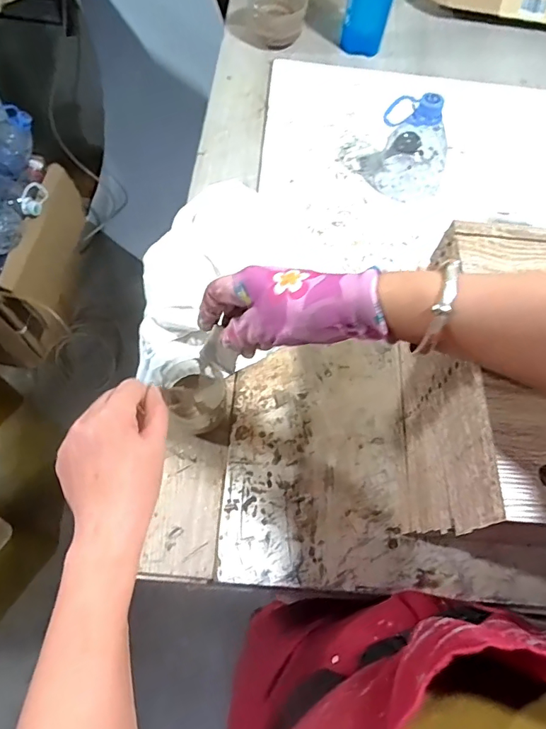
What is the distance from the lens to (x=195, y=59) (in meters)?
1.277

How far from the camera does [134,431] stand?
327 mm

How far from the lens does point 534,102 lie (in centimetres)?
78.9

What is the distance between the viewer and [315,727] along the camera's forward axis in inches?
9.13

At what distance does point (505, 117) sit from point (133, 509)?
877mm

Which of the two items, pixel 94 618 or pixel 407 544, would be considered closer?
pixel 94 618

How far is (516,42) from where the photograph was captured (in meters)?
0.867

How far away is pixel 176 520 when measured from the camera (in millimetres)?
446

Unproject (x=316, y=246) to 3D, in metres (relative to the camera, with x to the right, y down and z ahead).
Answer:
(0.060, -0.161, 0.618)

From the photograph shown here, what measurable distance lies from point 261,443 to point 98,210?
5.204ft

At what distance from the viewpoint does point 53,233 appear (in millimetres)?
1191

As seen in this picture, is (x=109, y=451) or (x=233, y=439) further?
(x=233, y=439)

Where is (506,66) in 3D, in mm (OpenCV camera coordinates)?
(448, -572, 865)

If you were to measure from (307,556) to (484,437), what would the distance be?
8.90 inches

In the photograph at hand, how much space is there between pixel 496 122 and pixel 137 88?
1.104 metres

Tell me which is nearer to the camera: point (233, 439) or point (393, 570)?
point (393, 570)

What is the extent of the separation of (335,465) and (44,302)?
0.984 m

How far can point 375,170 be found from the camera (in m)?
0.690

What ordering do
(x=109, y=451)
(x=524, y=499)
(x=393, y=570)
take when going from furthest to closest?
(x=393, y=570), (x=109, y=451), (x=524, y=499)

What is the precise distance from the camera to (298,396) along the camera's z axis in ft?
1.678

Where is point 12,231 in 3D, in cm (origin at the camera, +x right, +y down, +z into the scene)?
(-61.9, -31.7, 107.1)

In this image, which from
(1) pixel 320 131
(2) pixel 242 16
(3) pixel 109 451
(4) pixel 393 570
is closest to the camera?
(3) pixel 109 451

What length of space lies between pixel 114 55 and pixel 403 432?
1.461 m
